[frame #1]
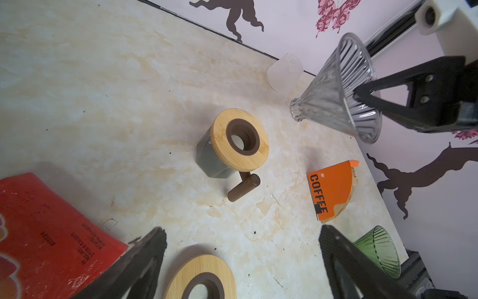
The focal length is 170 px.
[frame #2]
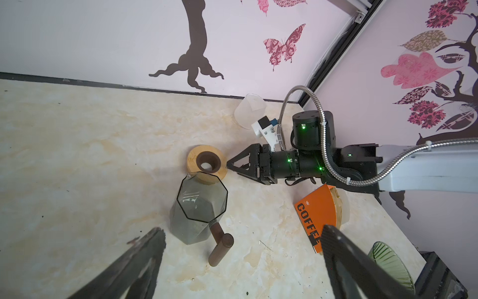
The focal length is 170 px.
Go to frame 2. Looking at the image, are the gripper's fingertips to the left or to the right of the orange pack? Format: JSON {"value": "left"}
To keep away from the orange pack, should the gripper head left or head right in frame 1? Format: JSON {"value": "left"}
